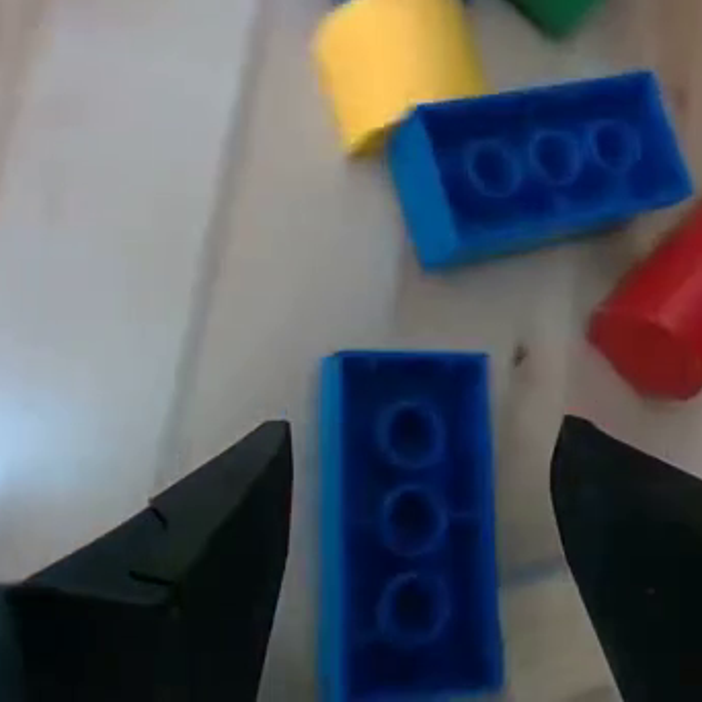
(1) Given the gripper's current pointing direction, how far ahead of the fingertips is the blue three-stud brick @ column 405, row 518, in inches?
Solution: 0.3 inches.
